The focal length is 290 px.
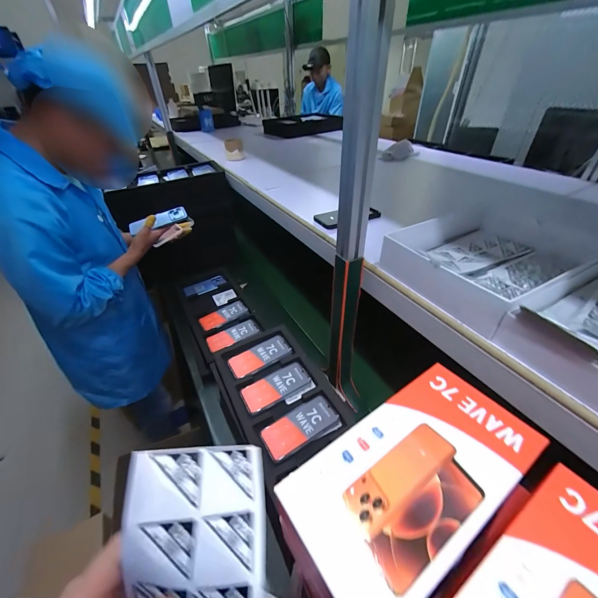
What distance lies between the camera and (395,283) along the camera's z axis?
1.757 ft

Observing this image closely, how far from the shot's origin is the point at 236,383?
71.8cm

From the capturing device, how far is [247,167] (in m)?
1.344

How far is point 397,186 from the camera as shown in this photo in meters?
1.115

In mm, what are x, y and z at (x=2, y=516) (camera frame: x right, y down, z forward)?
(-1768, 1297, 1686)

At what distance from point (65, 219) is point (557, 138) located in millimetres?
2372

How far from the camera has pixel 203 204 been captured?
1.205 metres

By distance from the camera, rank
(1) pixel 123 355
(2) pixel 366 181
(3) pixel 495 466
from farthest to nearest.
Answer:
1. (1) pixel 123 355
2. (2) pixel 366 181
3. (3) pixel 495 466

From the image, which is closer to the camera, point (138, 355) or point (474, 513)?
point (474, 513)

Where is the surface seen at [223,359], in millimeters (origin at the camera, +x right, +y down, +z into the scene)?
(-205, 163, 779)

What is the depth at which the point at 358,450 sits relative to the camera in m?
0.213

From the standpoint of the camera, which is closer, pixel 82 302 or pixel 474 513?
pixel 474 513

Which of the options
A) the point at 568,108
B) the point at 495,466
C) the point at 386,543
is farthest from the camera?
the point at 568,108

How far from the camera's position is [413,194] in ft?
3.583

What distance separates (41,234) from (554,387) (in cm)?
93.8

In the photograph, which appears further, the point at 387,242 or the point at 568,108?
the point at 568,108

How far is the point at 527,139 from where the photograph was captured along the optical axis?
5.560 ft

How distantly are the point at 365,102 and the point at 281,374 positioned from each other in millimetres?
587

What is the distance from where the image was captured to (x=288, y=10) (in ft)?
5.756

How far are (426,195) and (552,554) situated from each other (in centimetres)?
110.5

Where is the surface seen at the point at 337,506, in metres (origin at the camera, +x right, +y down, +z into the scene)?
(0.025, 0.134, 0.186)

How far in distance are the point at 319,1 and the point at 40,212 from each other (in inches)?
84.00

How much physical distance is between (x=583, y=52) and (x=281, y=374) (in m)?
2.084
